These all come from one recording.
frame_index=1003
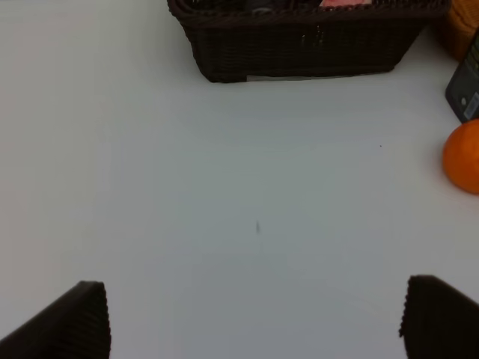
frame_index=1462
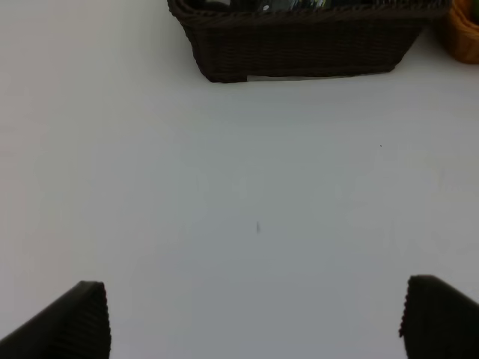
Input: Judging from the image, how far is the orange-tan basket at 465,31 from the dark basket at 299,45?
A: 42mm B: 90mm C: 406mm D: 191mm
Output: D
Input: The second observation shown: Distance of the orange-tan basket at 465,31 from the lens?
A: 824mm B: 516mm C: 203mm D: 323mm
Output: B
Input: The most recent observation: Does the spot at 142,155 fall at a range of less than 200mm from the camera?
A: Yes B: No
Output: B
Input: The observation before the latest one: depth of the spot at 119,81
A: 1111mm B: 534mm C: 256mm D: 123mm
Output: B
